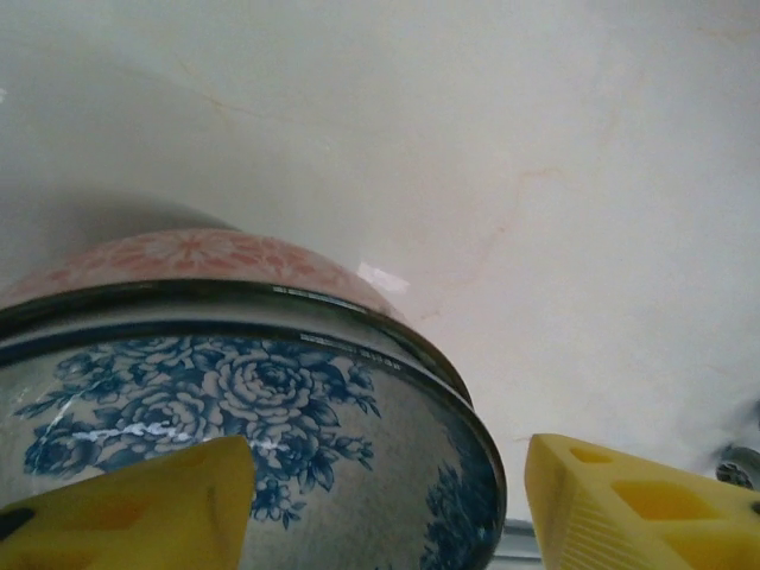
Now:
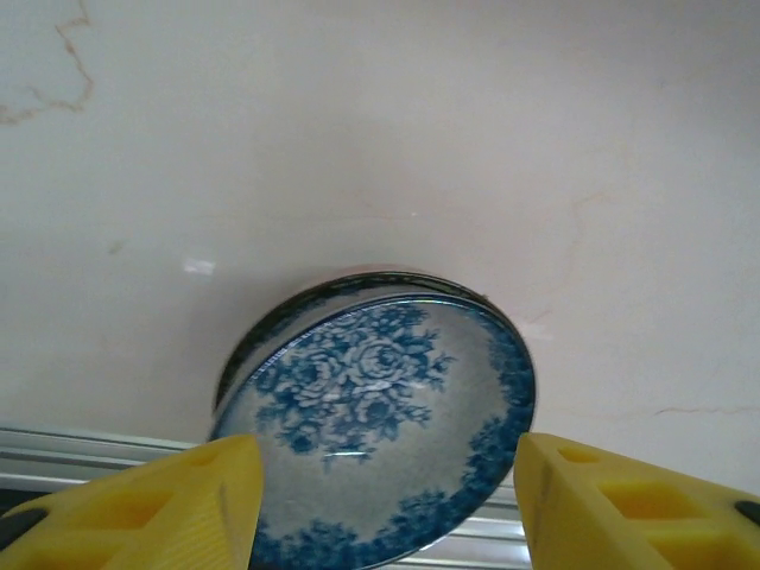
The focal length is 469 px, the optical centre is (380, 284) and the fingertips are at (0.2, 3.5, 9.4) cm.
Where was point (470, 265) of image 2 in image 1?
[348, 224]
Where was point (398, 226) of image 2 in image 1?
[230, 118]
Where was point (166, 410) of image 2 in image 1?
out of view
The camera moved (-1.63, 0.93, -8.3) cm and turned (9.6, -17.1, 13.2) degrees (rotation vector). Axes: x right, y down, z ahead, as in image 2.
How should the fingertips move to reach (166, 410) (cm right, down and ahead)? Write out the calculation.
Same point in image 1: out of view, so can't triangulate
Estimated depth ≈ 22.2 cm
Right of the camera = (x - centre x) · depth / focal length = (166 - 380) · 22.2 / 469 = -10.1 cm
Down from the camera = (y - centre y) · depth / focal length = (410 - 284) · 22.2 / 469 = 6.0 cm
Offset = (right, down, depth) - fingertips = (-10.1, 6.0, 22.2) - (0.2, 3.5, 9.4) = (-10.3, 2.5, 12.8) cm
Between the fingers? no
